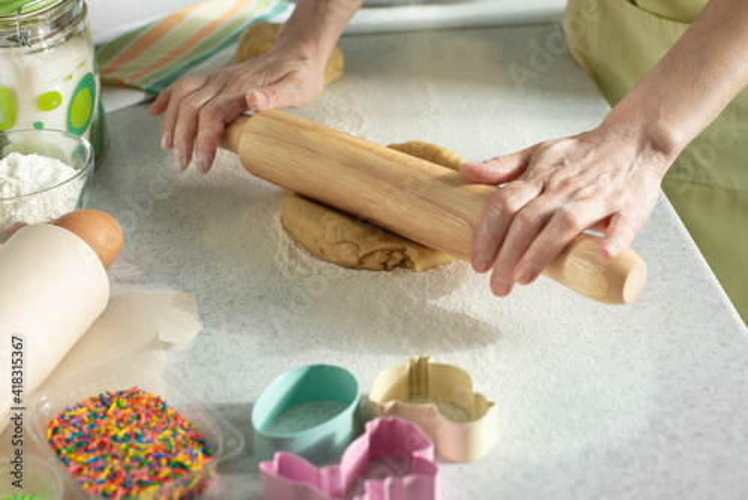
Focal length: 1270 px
**Hey, how wide's the light blue cookie cutter @ (302, 394) in inches? Just the number.**
2.4

**Say the depth of the light blue cookie cutter @ (302, 394). (Unit: inches) Just the number.**
32.3

**What's the camera's distance to the wooden rolling pin @ (407, 198) in inches? Just the number.**
35.5

**How far should the jaws open to grab the wooden rolling pin @ (407, 198) in inches? Just the number.**
2.2

**How much length does the plastic cookie cutter @ (439, 406) have in inches? Just the number.**
3.3

**From end to end, how long is the dough ball @ (362, 234) in inches? Just the number.**
5.3

